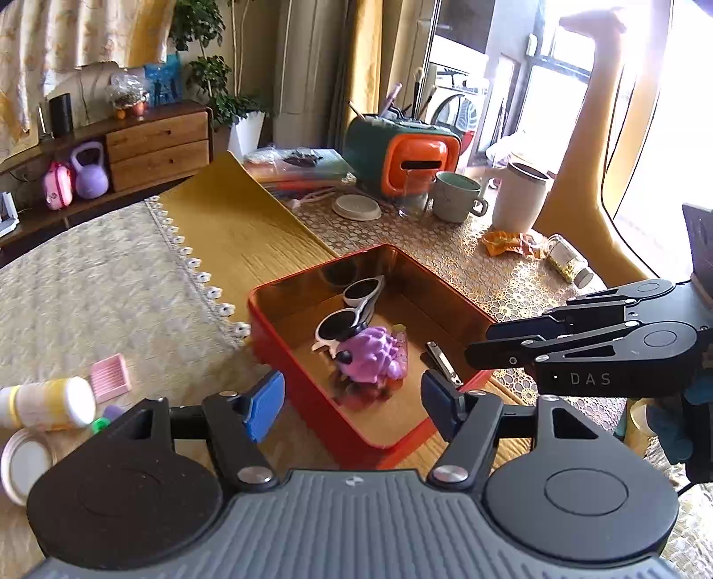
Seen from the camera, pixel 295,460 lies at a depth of 24 cm.
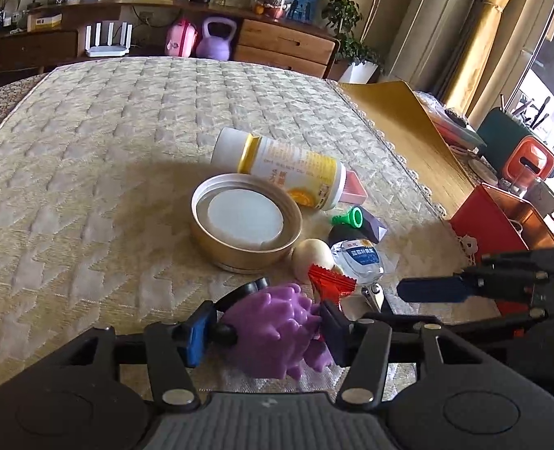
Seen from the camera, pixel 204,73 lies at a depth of 43 cm.
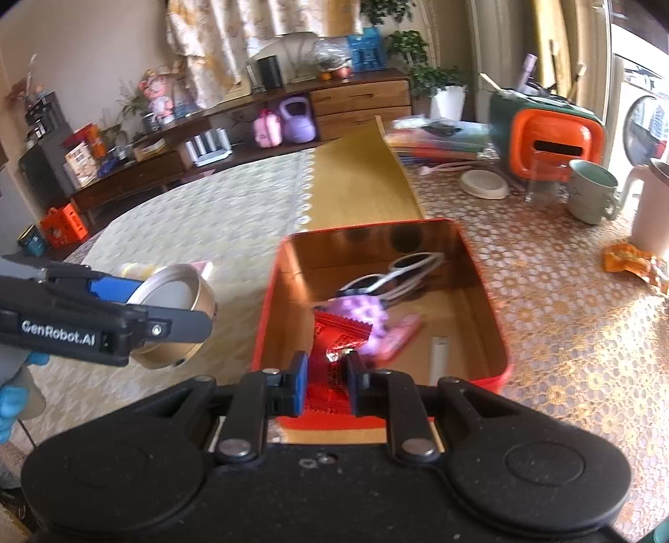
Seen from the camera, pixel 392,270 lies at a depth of 31 cm.
